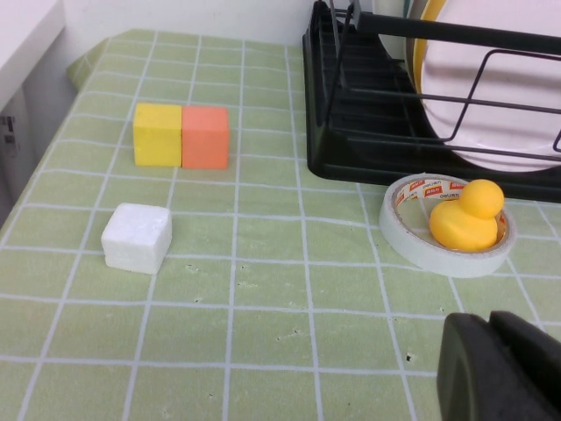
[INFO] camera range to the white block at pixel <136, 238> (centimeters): 29
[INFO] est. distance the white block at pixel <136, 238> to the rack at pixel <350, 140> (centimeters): 17
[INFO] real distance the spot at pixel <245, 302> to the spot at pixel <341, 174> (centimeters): 14
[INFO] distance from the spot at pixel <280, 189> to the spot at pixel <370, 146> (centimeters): 7
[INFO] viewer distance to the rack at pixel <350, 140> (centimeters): 38
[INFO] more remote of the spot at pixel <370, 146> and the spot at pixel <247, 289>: spot at pixel <370, 146>
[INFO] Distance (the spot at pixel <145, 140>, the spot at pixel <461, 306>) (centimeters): 23
